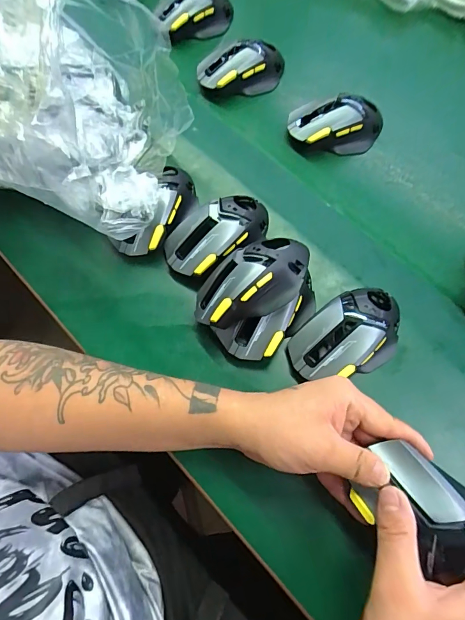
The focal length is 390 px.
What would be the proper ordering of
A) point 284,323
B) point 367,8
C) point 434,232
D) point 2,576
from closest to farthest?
point 2,576 < point 284,323 < point 434,232 < point 367,8

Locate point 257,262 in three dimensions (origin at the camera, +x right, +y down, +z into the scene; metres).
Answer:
(0.022, -0.042, 0.341)

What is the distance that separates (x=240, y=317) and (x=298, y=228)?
0.450 ft

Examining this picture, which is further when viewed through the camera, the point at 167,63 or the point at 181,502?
the point at 181,502

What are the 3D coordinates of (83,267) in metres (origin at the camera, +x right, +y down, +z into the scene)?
(-0.163, -0.046, 0.423)

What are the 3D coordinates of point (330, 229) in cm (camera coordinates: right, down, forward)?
(10.8, -8.8, 42.6)

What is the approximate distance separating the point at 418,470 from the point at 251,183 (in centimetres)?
33.6

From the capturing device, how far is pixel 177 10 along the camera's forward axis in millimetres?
499

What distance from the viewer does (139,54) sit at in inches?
15.14

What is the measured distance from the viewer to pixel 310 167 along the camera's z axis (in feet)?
1.496

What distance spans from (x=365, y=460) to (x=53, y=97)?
393 mm

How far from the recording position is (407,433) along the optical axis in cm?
29.9

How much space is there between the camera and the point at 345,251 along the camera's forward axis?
1.354 ft

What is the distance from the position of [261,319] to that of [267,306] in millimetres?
14

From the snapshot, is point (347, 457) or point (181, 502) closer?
point (347, 457)

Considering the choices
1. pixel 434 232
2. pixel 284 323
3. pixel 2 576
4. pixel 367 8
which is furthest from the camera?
pixel 367 8

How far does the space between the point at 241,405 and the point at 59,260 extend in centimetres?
26.7

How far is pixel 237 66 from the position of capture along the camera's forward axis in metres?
0.465

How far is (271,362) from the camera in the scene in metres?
0.379

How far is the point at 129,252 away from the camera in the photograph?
1.328 ft

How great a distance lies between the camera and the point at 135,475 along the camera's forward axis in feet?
1.413

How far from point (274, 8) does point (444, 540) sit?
709 millimetres

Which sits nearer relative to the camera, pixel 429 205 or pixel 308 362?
pixel 308 362
